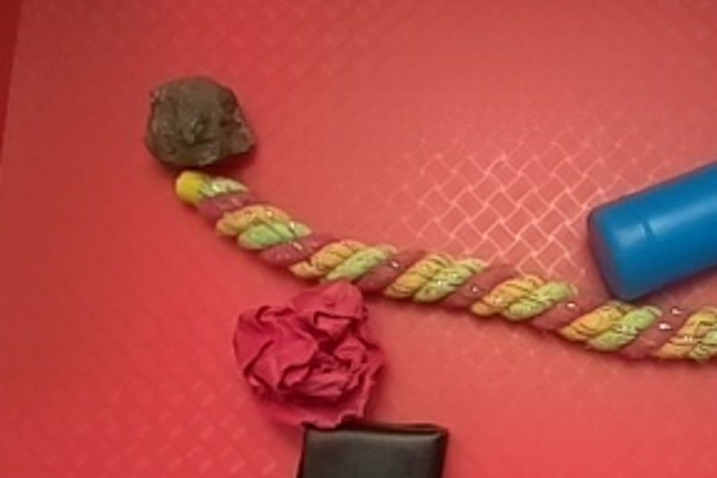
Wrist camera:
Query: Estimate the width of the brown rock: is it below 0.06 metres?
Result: yes
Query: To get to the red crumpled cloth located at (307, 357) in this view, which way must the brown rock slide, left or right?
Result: right
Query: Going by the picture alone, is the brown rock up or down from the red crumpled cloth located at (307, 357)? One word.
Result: up
